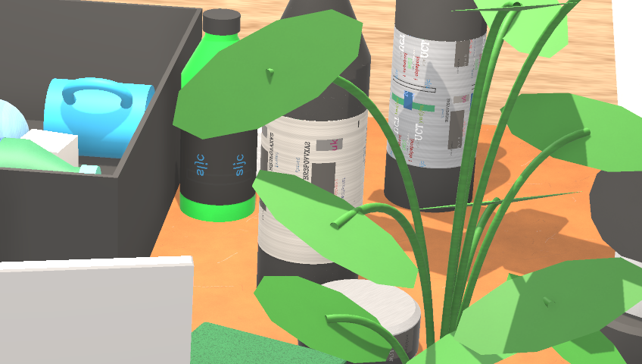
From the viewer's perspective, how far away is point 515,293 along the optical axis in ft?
2.410

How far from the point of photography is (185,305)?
834 millimetres

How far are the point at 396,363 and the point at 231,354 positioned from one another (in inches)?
4.60

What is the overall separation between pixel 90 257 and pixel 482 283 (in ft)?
1.018

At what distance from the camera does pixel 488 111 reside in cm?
181.6

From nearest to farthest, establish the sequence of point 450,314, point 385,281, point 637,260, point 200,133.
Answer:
1. point 385,281
2. point 200,133
3. point 450,314
4. point 637,260

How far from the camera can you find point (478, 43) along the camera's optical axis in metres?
1.368

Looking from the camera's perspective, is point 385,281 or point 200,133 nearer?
point 385,281

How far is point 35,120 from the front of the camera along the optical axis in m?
1.558

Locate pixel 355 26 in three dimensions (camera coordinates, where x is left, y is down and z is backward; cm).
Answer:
(-1.4, -6.4, -69.9)

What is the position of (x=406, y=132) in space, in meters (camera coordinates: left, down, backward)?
(-0.070, -0.041, -1.392)

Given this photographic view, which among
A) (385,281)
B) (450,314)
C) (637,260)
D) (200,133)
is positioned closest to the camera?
(385,281)

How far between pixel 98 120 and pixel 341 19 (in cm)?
76.8

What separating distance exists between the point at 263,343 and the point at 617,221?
0.254m

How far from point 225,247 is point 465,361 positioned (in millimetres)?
561

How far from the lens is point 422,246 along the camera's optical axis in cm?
79.4

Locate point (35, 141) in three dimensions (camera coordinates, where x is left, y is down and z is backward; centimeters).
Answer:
(23.7, -3.4, -139.8)

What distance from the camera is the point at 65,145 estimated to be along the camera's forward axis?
139.3cm

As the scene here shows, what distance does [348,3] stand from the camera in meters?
1.173

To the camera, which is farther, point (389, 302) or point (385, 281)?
point (389, 302)

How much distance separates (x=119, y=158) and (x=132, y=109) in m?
0.052

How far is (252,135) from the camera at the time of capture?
53.58 inches

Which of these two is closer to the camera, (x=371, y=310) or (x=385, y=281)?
(x=385, y=281)
